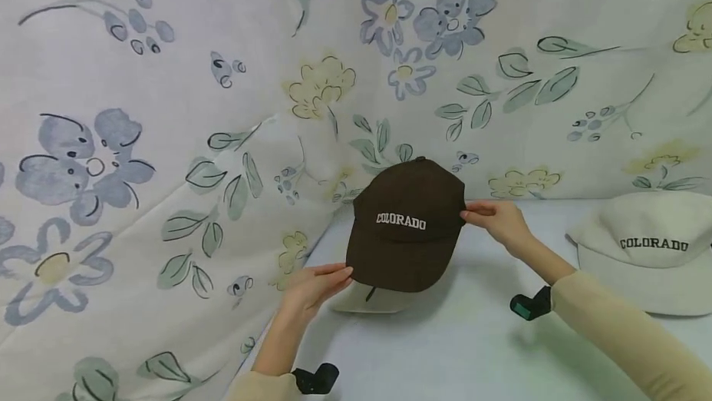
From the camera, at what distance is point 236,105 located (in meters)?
0.524

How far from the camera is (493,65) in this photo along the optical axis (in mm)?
519

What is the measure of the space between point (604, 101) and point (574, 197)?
228mm

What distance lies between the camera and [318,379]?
443 millimetres

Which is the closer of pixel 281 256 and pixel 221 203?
pixel 221 203

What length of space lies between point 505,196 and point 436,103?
26.6 centimetres

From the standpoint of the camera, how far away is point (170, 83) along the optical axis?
17.11 inches

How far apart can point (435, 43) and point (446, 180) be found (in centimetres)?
22.2

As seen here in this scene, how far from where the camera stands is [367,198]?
22.57 inches

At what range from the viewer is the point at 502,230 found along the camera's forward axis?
45.9 cm

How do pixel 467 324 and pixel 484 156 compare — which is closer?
pixel 467 324

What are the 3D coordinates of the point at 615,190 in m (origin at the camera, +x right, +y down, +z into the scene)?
(0.479, -0.020, 0.606)

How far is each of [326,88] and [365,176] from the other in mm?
250

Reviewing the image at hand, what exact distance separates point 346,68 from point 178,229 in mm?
345

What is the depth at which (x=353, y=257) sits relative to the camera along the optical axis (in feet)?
1.791

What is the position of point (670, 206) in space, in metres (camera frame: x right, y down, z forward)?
(0.457, 0.011, 0.469)

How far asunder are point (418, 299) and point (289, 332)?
8.92 inches

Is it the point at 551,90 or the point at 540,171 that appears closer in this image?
the point at 551,90

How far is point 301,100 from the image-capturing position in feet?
1.977

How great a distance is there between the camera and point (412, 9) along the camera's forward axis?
476 millimetres

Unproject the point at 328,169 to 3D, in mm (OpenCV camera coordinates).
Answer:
(-50, -65, 690)
